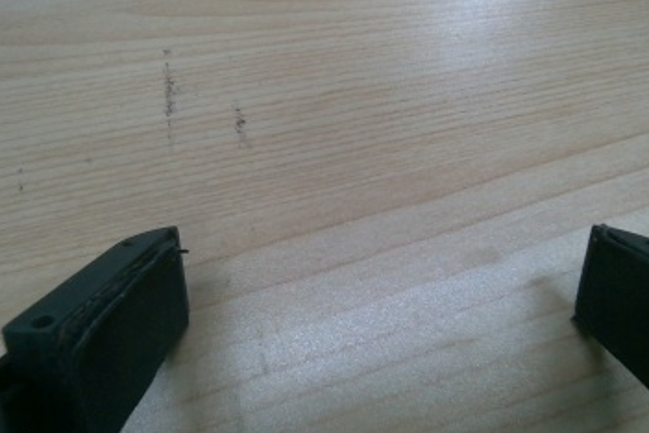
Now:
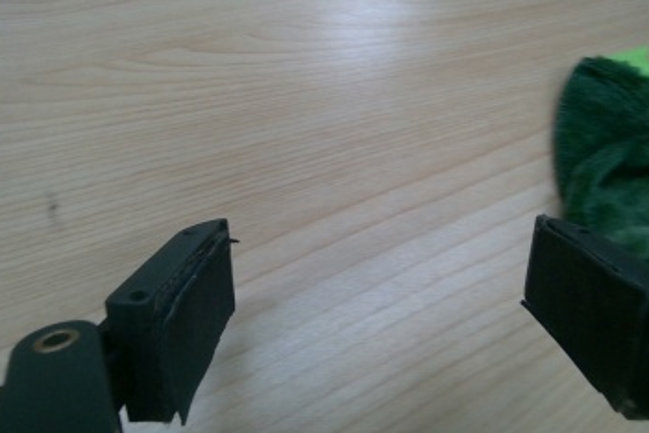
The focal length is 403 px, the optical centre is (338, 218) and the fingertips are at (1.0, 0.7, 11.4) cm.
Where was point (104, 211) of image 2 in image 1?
[293, 131]
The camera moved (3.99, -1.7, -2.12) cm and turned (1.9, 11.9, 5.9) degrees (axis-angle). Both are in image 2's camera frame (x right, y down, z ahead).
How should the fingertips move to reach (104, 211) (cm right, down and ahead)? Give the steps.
In image 1: (293, 131)
Lens distortion: small
Without the rotation = (293, 131) rotated by (-1.9, -11.9, -5.9) degrees = (197, 151)
Disparity in x = 197 − 104 = 93 px
Pixels from centre = 197 − 338 = -141 px
Depth = (focal length × move right − pixels from centre × move ahead) / disparity = (403 × 3.99 − (-141) × (-2.12)) / 93 = (1607.97 − 298.92) / 93 = 1309.05 / 93 = 14.1 cm
Right of the camera = (x − centre x) × depth / focal length = (104 − 338) × 14.1 / 403 = -8.2 cm
Down from the camera = (y − centre y) × depth / focal length = (211 − 218) × 14.1 / 403 = -0.2 cm
From the fingertips = (right, down, depth) − fingertips = (-8.2, -0.2, 14.1) − (1.0, 0.7, 11.4) = (-9.2, -0.9, 2.7) cm
Between the fingers? no
